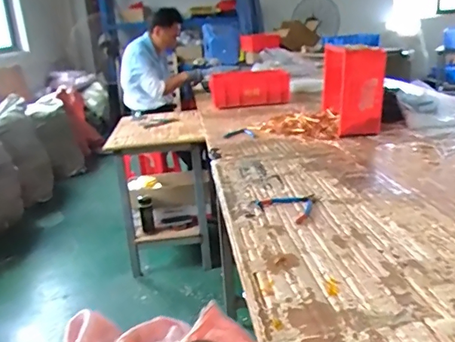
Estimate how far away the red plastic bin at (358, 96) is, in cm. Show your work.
Edges: (352, 45), (352, 135)
Physical size ≈ 34.8 cm
Apparent size = 135 - 45 = 90 px
Focal length ≈ 450 px
Depth = focal length * physical size / apparent size = 450 * 34.8 / 90 = 174.0 cm
